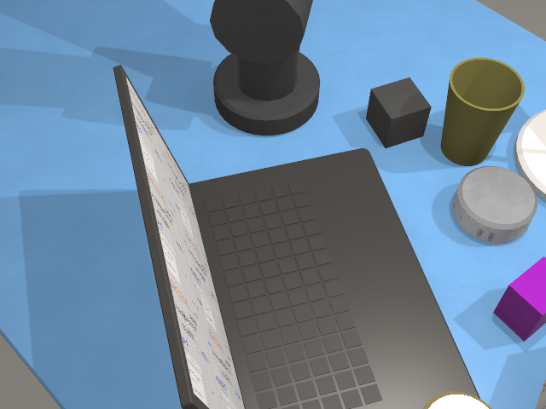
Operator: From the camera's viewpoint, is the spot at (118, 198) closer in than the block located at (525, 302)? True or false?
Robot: False
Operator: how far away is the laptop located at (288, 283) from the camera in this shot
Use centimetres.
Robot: Around 73.3 centimetres
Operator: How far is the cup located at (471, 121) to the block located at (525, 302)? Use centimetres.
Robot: Around 20.4 centimetres
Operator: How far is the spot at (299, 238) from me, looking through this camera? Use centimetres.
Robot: Around 76.6 centimetres
